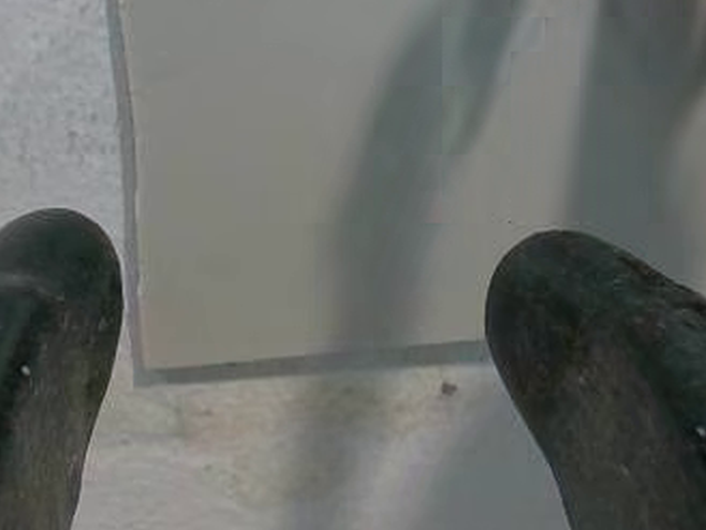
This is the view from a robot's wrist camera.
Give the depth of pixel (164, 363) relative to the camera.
The range from the camera to pixel (164, 363) is 10.0 inches.
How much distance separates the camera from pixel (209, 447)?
The scene depth at pixel (209, 447) is 10.8 inches.
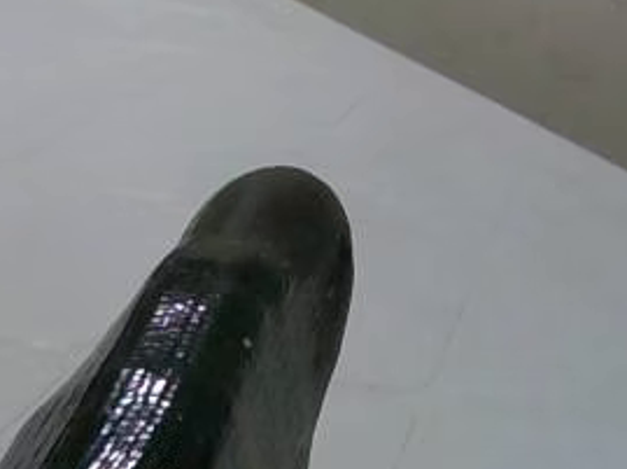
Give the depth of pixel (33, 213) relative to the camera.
The range from the camera to pixel (33, 213) is 15.6 inches.
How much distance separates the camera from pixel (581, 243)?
The scene depth at pixel (581, 243) is 15.4 inches.
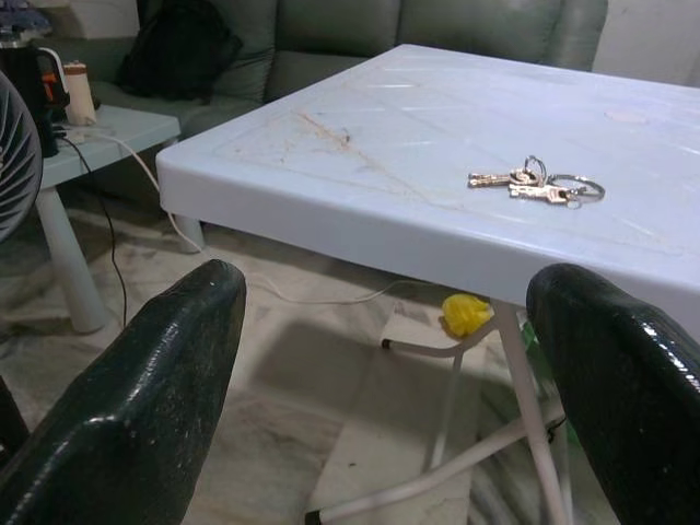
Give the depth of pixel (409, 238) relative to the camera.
The range from the camera to pixel (409, 238) is 10.8 inches.
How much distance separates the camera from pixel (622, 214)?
The scene depth at pixel (622, 214) is 11.6 inches.
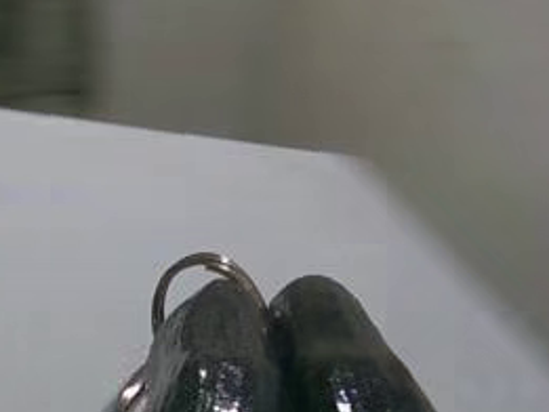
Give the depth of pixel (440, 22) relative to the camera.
The range from the camera to pixel (440, 22) is 38.3 inches.
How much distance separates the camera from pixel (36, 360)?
The scene depth at pixel (36, 360) is 14.7 inches.
